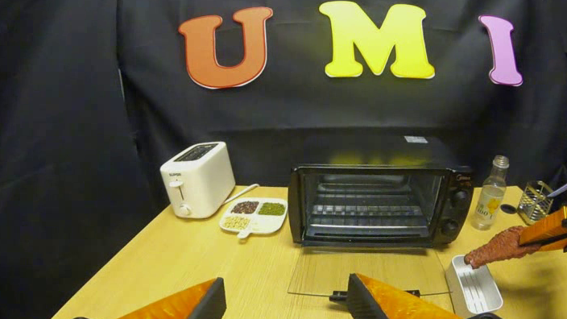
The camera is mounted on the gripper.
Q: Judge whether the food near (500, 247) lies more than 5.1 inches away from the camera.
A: yes
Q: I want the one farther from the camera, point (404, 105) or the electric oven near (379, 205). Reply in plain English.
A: I'd go with point (404, 105).
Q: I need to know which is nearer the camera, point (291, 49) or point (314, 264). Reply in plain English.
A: Point (314, 264) is closer to the camera.
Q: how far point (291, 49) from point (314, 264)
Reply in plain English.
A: 25.5 inches
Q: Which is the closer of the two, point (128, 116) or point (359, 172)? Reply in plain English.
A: Going with point (359, 172).
